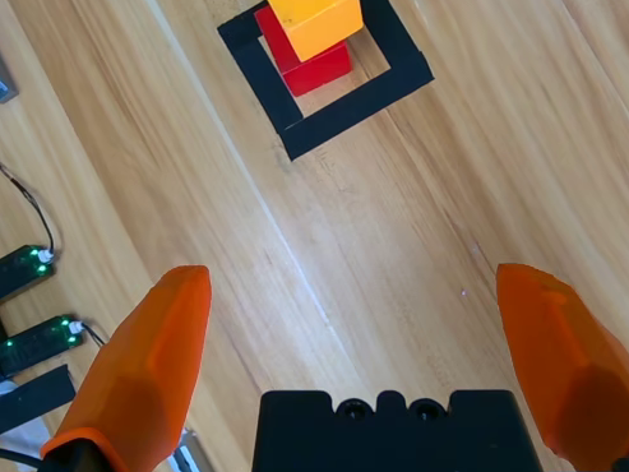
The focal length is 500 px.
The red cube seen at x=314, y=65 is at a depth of 29cm.
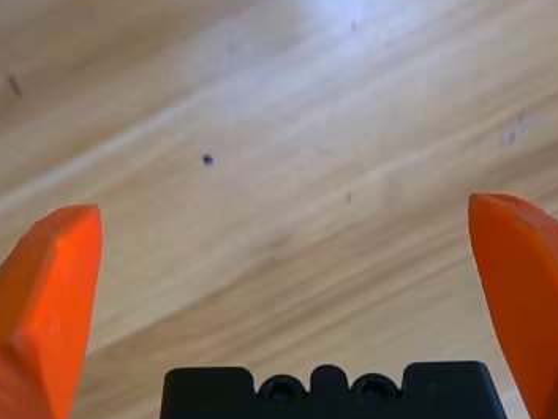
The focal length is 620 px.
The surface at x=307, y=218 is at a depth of 25cm.
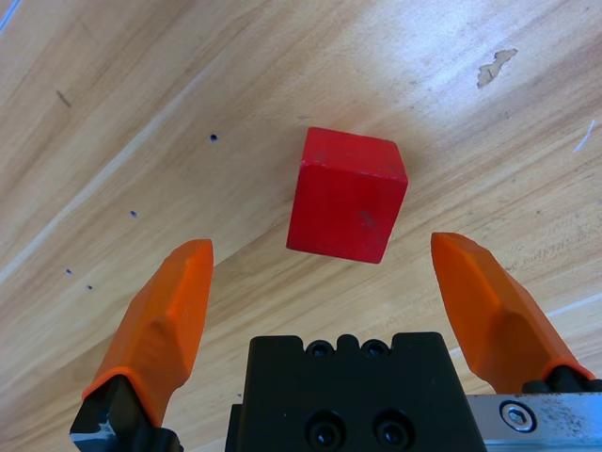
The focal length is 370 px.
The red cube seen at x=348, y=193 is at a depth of 14cm.
